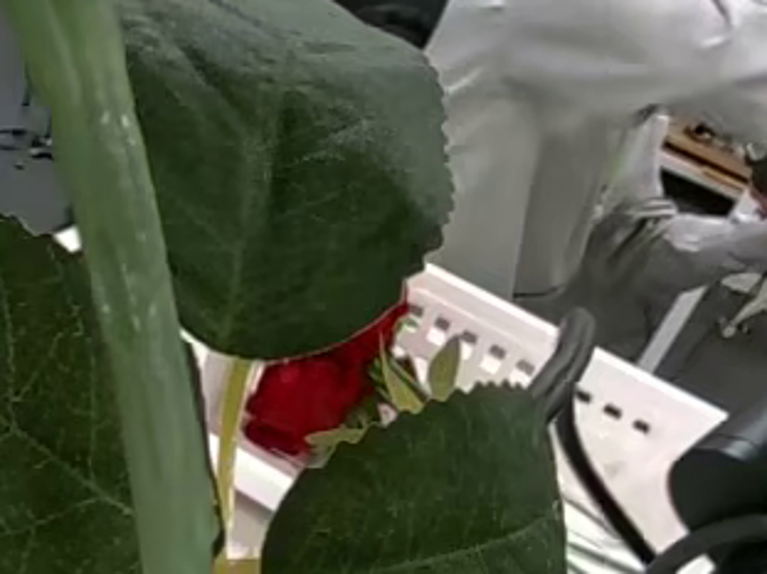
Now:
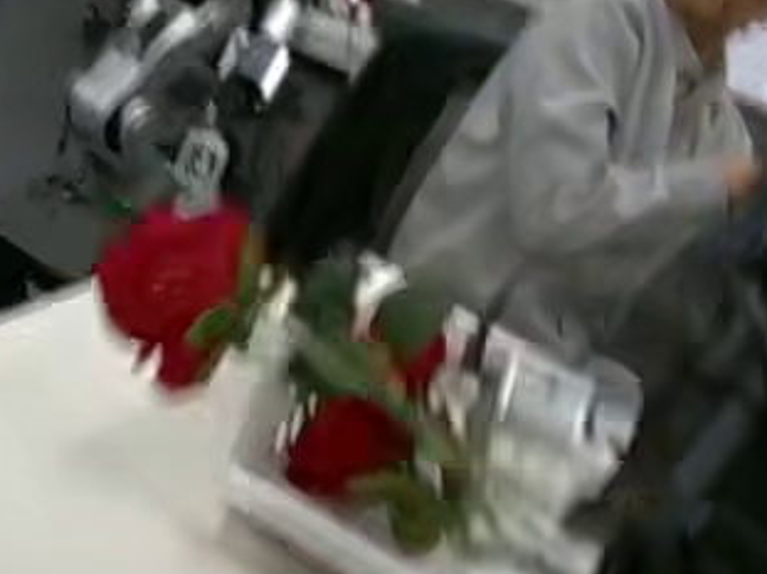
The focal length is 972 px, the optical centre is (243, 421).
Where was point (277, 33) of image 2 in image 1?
out of view
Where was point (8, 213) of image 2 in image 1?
out of view
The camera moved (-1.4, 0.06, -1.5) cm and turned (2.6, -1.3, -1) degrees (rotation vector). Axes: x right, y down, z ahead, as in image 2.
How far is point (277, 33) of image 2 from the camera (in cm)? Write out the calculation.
In image 1: out of view, so can't triangulate
Depth by eye ≈ 202.3 cm
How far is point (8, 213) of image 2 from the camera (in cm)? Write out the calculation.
In image 1: out of view, so can't triangulate
Depth by eye ≈ 243.9 cm
